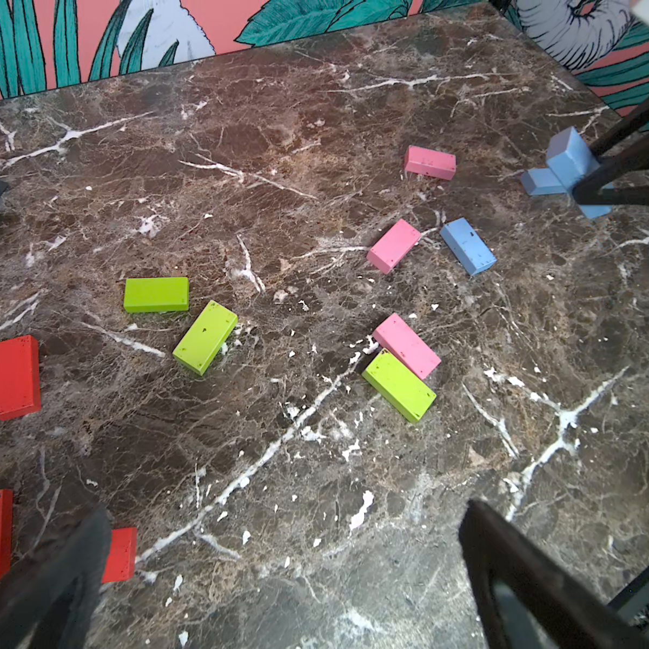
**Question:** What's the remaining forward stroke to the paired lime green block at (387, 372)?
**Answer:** 210 mm

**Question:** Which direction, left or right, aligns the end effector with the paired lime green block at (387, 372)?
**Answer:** Right

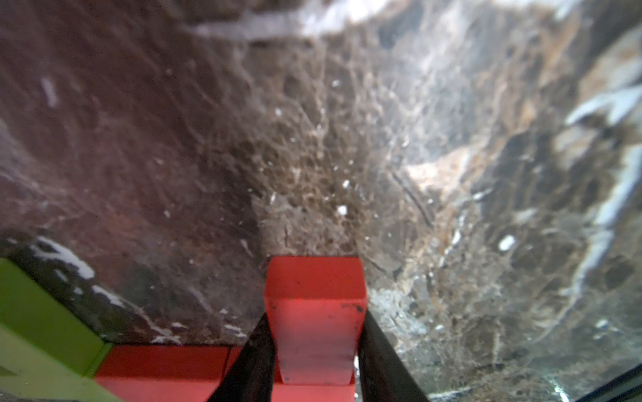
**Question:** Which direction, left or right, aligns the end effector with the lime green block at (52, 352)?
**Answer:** Left

